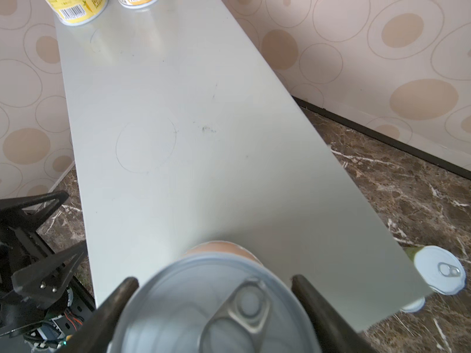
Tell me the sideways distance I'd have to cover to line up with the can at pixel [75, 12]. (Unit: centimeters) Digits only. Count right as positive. -17.5
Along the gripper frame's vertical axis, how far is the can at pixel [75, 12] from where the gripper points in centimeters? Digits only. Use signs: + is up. 14.7
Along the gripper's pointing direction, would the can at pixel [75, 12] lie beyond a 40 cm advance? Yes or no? No
